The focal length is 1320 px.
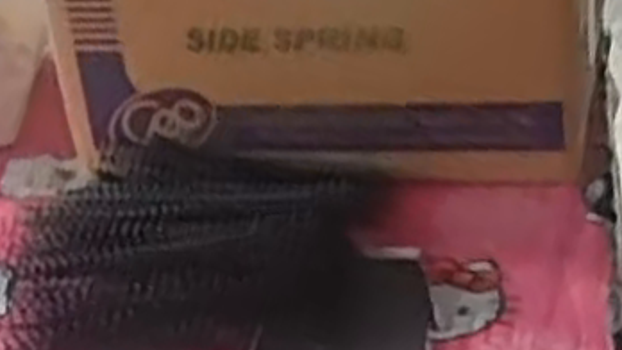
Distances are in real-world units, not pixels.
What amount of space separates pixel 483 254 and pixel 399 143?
102 millimetres

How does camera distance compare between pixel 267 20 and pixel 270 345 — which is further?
pixel 267 20

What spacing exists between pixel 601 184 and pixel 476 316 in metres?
0.145

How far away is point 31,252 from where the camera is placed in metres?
0.688

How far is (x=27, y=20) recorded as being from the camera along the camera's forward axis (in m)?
0.864

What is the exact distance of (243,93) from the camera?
0.764 metres

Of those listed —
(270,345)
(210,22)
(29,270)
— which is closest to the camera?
(270,345)

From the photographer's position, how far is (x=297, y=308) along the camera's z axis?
2.050 ft

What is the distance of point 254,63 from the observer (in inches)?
29.55

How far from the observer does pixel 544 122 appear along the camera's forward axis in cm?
71.6

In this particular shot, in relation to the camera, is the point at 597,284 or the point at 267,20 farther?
the point at 267,20

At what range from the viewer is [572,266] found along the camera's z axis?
65.8 centimetres

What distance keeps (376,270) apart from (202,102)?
16.5 cm

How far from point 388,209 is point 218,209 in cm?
9.8

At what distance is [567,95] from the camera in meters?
0.745

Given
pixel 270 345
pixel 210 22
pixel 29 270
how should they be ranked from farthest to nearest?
pixel 210 22 > pixel 29 270 > pixel 270 345

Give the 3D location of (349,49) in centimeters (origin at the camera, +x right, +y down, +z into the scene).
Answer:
(2.1, -7.0, 73.4)

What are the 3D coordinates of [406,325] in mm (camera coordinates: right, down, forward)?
(45, 71, 626)

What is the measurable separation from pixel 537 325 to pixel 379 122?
17.8cm

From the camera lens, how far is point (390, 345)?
0.613 metres

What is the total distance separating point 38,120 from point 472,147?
12.12 inches

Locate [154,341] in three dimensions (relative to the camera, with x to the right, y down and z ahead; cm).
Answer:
(-7.4, 7.9, 63.0)

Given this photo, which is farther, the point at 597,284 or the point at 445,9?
the point at 445,9
